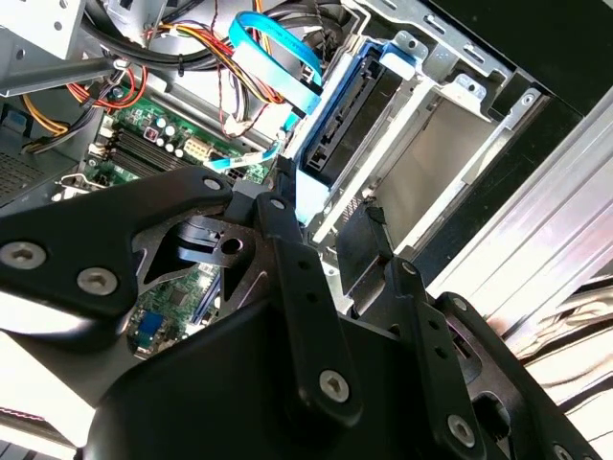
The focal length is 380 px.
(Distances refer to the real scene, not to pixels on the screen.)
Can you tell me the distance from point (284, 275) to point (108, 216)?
0.039 metres

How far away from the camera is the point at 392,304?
108mm

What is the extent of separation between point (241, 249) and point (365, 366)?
0.160 ft

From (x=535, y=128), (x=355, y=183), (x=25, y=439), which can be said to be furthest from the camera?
(x=25, y=439)

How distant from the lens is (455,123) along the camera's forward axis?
0.877 ft

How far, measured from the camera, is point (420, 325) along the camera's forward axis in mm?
91

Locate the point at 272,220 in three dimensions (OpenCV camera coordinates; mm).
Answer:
(-9, -2, 105)

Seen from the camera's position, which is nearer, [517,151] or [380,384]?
[380,384]

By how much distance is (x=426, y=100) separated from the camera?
1.082 feet

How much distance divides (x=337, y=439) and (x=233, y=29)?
14.3 cm

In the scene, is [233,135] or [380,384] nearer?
[380,384]

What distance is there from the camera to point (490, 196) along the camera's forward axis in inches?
7.39

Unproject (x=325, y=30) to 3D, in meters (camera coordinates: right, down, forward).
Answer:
(0.015, -0.146, 0.277)

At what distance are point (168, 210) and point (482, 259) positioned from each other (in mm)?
391

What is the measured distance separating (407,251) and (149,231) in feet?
0.516

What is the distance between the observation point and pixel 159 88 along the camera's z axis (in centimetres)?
32.3

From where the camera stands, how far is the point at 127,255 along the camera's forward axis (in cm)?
7.2

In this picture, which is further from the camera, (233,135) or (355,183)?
(233,135)

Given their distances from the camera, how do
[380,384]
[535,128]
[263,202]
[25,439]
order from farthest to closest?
[25,439] → [535,128] → [263,202] → [380,384]

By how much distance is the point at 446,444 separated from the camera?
2.51 inches

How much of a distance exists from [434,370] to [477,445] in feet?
0.050

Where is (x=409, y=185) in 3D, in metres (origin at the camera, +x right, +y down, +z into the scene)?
(0.082, -0.034, 0.299)

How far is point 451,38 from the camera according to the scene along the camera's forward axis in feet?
0.528
